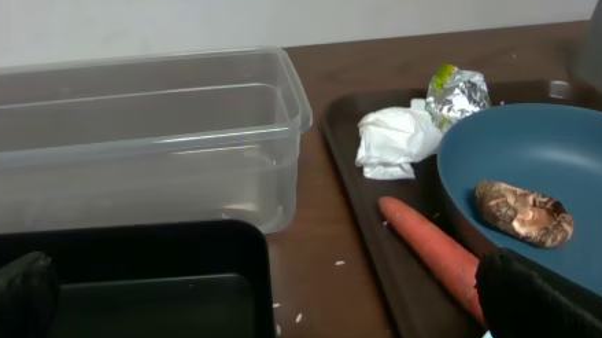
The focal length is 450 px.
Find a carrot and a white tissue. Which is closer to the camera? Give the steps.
Carrot: at (447, 258), depth ≈ 27.3 cm
White tissue: at (401, 136), depth ≈ 39.8 cm
Depths: 27.3 < 39.8
Closer to the camera: carrot
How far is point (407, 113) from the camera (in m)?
0.417
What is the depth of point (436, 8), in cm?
63.5
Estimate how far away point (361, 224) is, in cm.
32.0
